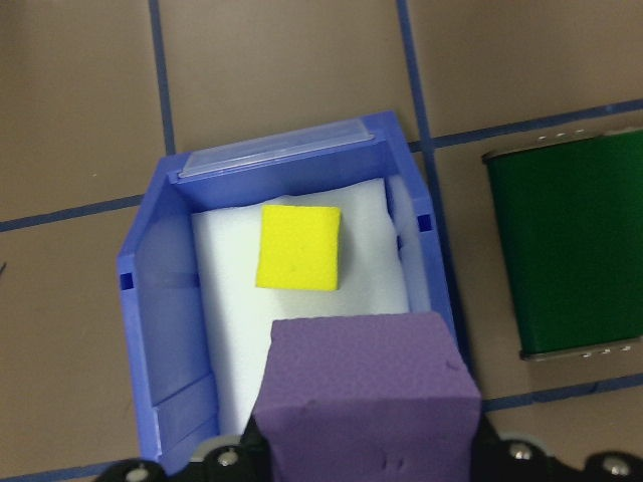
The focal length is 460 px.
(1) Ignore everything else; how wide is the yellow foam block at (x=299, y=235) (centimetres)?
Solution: 5.6 centimetres
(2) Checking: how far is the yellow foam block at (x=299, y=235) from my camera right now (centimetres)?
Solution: 33.5 centimetres
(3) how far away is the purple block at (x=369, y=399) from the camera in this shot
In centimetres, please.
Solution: 13.6 centimetres
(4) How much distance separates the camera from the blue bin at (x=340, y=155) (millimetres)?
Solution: 370 millimetres
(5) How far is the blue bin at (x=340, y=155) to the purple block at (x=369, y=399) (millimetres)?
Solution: 261 millimetres
